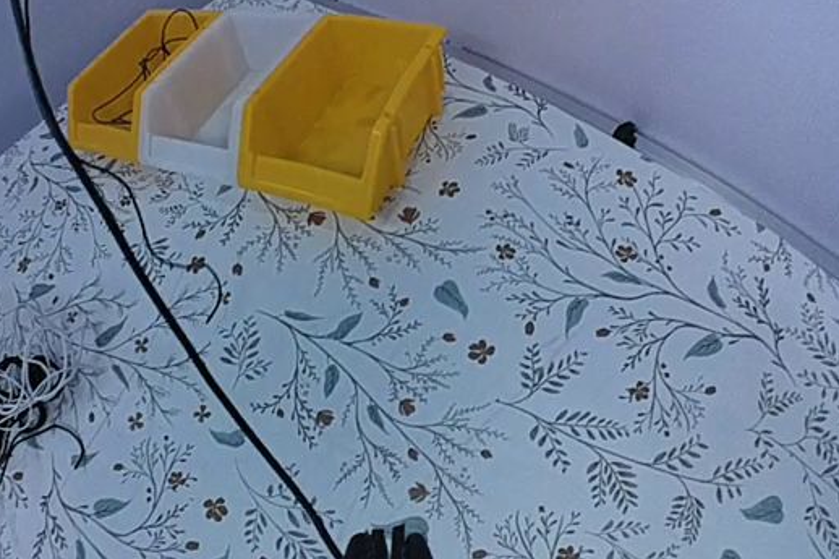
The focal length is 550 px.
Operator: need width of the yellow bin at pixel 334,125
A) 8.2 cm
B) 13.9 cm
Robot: B)
